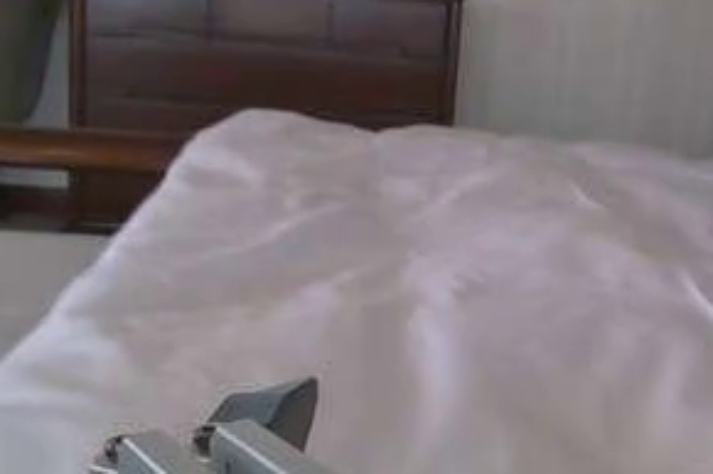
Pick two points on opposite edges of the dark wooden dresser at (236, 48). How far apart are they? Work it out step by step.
Actual size ≈ 112.6 cm
Endpoints: (72, 44), (458, 54)
Apparent size = √((458 − 72)² + (54 − 44)²) = 386 px
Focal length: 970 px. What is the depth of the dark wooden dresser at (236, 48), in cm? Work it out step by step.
Depth = focal length × actual size ÷ apparent size = 970 × 112.6 ÷ 386 = 283.0 cm
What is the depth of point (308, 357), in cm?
53.1
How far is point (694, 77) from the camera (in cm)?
358.6
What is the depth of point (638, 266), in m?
0.774
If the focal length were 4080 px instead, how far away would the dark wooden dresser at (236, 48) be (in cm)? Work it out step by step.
Depth = focal length × actual size ÷ apparent size = 4080 × 112.6 ÷ 386 = 1190.2 cm
